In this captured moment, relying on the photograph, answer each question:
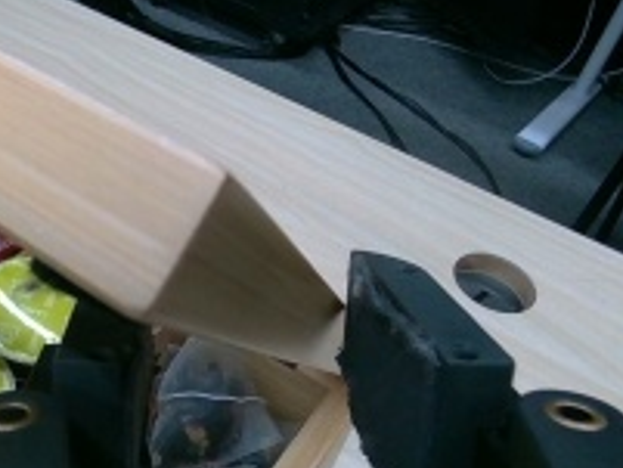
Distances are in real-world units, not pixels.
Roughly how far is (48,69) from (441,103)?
146.7cm

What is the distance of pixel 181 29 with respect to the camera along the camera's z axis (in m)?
1.855

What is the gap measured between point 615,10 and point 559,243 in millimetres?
1662

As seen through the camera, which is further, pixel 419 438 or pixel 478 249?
pixel 478 249

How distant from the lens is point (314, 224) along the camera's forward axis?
17.30 inches

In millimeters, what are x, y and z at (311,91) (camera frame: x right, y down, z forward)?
(-8, -367, 1780)

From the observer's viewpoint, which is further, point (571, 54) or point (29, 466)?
point (571, 54)

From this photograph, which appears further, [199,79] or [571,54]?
[571,54]

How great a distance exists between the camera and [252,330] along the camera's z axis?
7.6 centimetres

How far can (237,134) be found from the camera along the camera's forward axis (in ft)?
1.621

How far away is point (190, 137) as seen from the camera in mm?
480

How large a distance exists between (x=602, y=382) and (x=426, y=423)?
352mm

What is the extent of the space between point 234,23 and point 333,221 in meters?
1.566

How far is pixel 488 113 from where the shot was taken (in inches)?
73.55

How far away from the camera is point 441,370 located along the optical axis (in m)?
0.075

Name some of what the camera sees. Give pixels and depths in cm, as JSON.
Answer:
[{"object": "lid", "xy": [4, 150], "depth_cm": 5.4}]

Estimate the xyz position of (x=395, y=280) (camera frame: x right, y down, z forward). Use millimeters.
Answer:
(11, 6, 95)

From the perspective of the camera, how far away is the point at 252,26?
6.129ft
